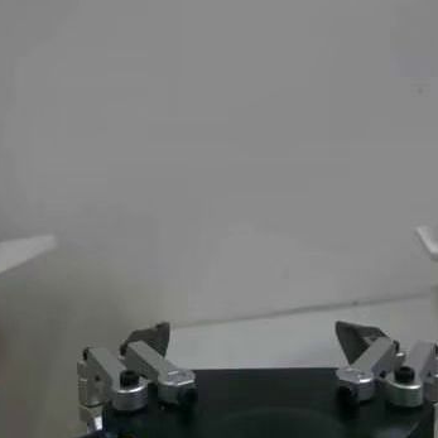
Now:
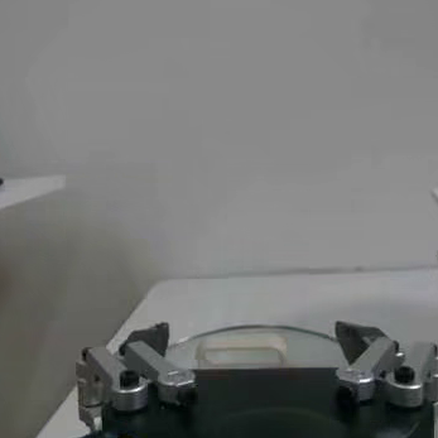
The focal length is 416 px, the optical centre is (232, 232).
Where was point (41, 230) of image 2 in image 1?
[34, 288]
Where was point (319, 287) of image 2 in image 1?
[317, 325]
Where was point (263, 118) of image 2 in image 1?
[246, 162]
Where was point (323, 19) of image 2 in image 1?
[296, 66]
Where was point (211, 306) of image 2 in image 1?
[210, 354]
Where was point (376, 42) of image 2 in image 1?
[349, 83]
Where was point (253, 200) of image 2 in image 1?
[243, 243]
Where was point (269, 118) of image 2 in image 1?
[253, 162]
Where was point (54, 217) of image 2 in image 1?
[47, 275]
